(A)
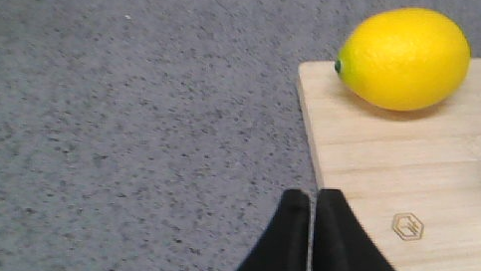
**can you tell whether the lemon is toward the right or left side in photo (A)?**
right

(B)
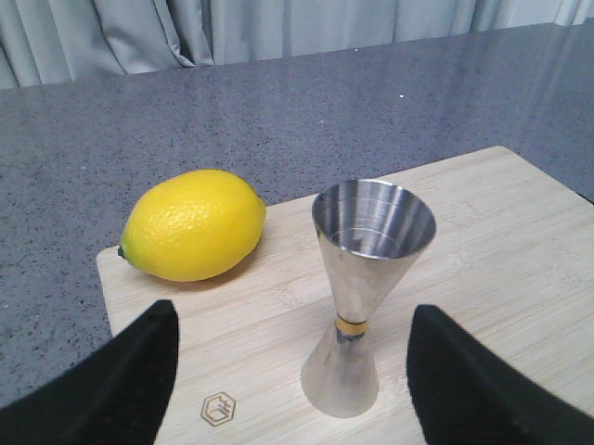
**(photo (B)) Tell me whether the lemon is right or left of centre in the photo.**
left

